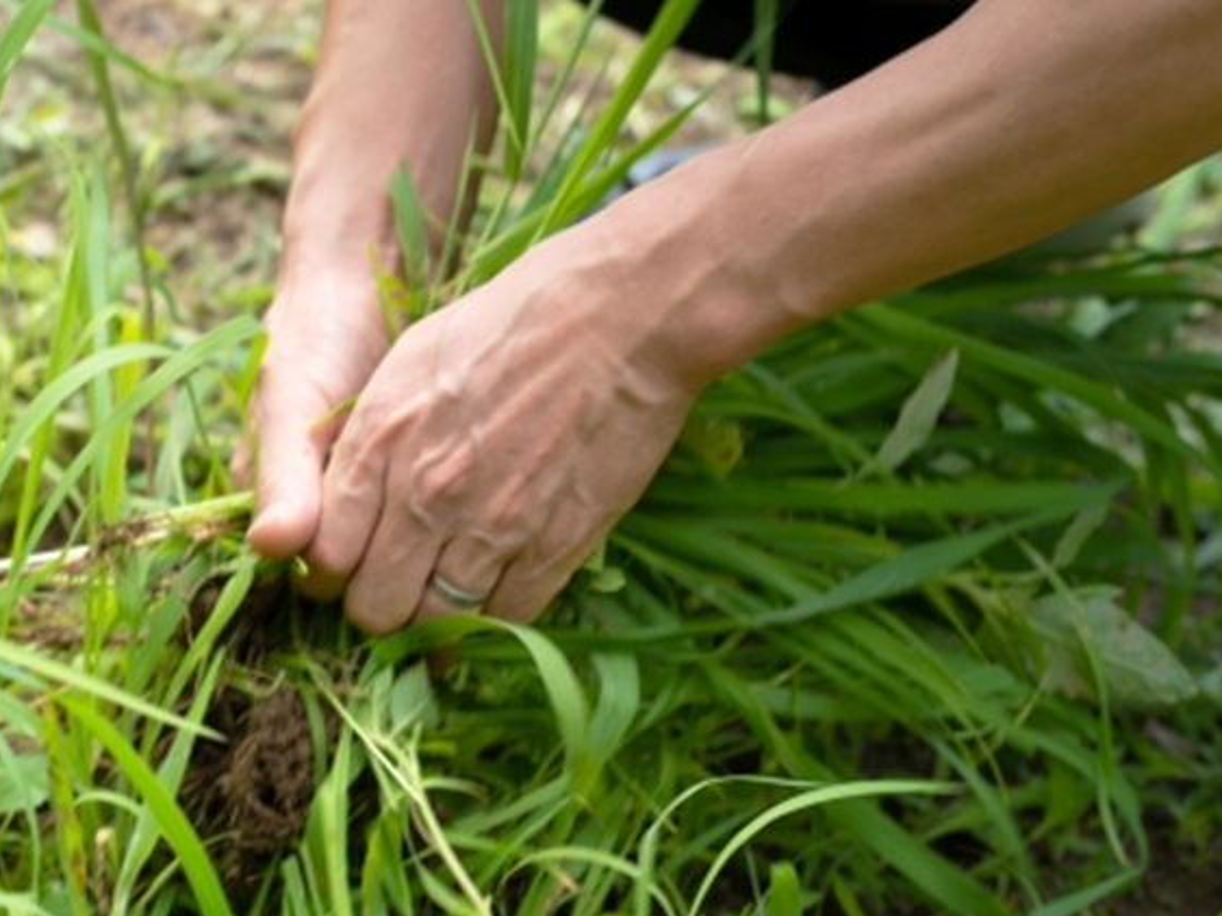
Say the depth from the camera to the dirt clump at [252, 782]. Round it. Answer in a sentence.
The dirt clump at [252, 782] has a depth from the camera of 81 cm.
